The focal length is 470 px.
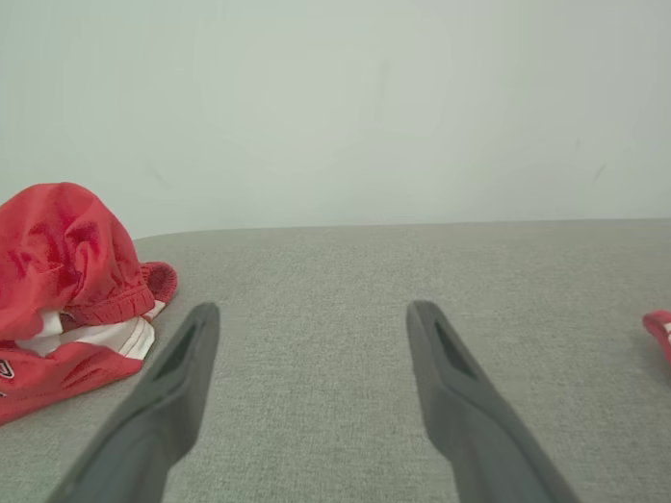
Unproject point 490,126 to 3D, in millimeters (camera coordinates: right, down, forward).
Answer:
(191, -154, 611)

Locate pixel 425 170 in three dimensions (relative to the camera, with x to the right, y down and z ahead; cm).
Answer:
(11.6, -10.5, 63.9)

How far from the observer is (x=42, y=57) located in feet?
2.032

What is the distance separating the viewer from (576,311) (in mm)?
313

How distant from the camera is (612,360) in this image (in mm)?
269

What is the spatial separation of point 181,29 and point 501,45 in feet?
1.256

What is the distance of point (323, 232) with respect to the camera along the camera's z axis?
482mm

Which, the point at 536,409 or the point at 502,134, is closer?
the point at 536,409

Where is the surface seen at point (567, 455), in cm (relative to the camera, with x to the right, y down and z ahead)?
(11.0, 9.7, 21.7)

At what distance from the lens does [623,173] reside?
62.1cm

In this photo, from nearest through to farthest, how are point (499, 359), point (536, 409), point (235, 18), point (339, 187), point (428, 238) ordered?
point (536, 409) < point (499, 359) < point (428, 238) < point (235, 18) < point (339, 187)

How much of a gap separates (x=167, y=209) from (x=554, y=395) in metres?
0.589

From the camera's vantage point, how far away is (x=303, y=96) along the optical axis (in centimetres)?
61.4

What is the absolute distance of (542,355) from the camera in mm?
275

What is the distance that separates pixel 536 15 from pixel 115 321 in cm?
54.9

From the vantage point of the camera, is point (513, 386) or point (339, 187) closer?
point (513, 386)

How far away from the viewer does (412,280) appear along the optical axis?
36.3 centimetres

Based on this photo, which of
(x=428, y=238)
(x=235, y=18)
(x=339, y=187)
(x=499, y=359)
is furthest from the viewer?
(x=339, y=187)

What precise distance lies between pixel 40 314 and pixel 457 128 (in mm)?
521

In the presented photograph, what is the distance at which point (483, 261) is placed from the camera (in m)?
0.386

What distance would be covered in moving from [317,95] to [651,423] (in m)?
0.508
